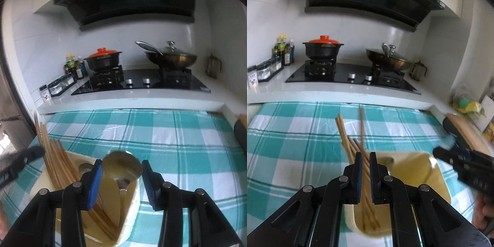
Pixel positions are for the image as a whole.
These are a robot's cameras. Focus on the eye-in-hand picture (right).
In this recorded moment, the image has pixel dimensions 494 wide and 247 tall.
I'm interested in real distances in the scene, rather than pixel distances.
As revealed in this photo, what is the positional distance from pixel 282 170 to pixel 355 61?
3.035 ft

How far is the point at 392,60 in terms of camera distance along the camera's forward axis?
576 millimetres

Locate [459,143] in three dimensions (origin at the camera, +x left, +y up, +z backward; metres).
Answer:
(-0.412, -0.091, -0.426)

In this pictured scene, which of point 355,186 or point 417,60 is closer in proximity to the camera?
point 355,186

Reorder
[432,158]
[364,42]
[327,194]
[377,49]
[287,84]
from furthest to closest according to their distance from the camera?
1. [364,42]
2. [377,49]
3. [287,84]
4. [432,158]
5. [327,194]

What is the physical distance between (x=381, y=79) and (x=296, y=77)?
19.05 inches

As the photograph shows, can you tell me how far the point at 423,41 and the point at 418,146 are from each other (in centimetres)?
104.8

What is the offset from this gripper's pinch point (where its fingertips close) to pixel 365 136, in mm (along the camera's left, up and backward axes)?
(10, -4, -241)

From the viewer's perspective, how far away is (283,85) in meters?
0.404

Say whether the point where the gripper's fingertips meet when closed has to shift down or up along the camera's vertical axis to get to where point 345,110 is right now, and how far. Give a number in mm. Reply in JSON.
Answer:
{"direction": "up", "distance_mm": 88}

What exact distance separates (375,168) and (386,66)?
0.653 meters

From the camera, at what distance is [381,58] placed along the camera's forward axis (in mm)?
586

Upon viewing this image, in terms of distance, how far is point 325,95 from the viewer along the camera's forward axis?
437 millimetres

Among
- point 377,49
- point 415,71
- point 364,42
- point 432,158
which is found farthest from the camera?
point 415,71

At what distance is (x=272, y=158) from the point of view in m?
0.218

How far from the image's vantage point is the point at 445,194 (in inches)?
5.63

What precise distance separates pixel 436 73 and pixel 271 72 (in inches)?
45.74

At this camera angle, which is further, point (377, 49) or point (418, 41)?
point (418, 41)

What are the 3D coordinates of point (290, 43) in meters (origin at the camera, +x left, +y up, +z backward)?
(0.583, 0.601, -0.563)

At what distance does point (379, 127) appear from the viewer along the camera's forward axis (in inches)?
16.66

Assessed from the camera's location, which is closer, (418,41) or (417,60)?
(418,41)

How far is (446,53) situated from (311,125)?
1.015m

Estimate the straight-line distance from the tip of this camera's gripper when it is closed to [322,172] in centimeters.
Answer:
17.6

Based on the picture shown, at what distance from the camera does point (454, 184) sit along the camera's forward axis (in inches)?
11.26

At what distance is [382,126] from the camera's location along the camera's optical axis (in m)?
0.432

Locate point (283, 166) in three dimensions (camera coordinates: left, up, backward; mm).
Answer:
(216, -107, -216)

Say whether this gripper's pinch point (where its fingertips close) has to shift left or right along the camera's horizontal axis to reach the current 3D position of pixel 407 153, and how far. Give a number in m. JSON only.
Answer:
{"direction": "right", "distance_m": 0.070}
